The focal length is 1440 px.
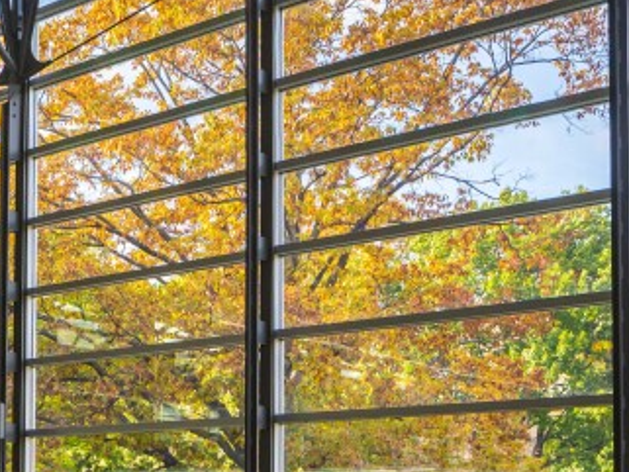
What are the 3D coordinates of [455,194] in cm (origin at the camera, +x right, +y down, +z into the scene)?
(97, -28, 1025)

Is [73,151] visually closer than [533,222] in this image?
No

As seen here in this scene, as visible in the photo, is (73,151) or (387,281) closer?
(387,281)

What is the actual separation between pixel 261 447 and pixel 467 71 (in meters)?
3.05

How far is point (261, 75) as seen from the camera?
1089 centimetres

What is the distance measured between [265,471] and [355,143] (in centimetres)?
248

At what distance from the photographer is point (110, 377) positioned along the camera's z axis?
1214 centimetres

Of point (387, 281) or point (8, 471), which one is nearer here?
point (387, 281)

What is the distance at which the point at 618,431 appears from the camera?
8684mm

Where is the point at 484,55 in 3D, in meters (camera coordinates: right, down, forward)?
(1.15, -1.23, 10.15)

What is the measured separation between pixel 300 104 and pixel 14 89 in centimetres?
322

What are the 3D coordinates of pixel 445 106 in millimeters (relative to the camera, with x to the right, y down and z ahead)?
(909, -906, 10345)

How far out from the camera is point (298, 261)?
1084 cm

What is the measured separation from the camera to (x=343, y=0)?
10889mm

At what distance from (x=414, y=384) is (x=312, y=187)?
173 cm

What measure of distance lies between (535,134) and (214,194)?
113 inches

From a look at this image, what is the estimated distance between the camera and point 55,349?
12.6 metres

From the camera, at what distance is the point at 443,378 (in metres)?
10.1

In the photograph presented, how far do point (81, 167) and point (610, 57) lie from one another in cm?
518

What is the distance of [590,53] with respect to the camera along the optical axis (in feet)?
31.4

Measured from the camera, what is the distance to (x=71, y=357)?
12279mm
